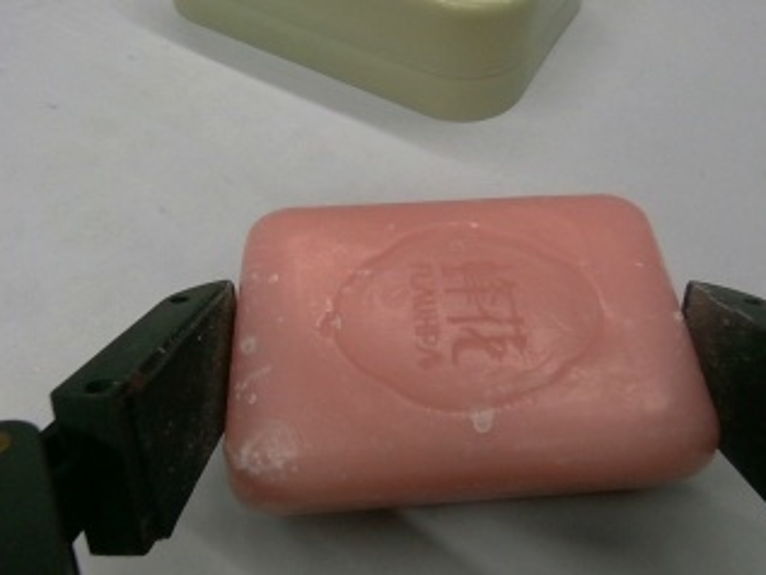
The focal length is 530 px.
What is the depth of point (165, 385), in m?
0.067
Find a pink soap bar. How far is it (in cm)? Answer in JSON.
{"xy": [465, 366], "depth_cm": 8.3}
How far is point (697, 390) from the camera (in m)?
0.073
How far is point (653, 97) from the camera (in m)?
0.153
